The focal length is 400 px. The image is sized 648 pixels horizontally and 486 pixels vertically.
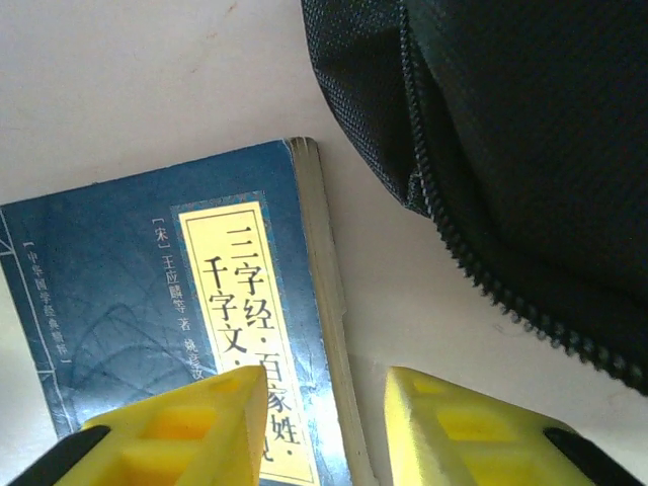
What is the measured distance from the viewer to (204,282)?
121 mm

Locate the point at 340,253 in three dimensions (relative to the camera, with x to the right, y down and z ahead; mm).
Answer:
(6, 3, 124)

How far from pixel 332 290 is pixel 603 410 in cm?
8.5

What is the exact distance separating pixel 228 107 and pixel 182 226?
0.04m

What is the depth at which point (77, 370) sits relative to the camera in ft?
0.50

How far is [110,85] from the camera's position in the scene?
0.436 ft

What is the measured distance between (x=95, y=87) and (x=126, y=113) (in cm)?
1.4

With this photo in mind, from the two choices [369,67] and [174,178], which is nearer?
[369,67]

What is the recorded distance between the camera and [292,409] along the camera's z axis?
122 millimetres

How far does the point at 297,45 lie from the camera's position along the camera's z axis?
115mm

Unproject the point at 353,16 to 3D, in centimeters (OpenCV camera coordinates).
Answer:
(0.7, -5.0, 8.7)

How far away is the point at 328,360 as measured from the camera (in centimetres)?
11.5

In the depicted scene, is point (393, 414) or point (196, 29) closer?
point (393, 414)

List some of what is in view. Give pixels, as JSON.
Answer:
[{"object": "bag zip", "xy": [476, 265]}]

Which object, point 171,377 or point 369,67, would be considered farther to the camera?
point 171,377

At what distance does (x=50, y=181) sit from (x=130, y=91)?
49mm

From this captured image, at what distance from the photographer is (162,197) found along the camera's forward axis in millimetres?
119

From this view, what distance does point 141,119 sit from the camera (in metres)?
0.13
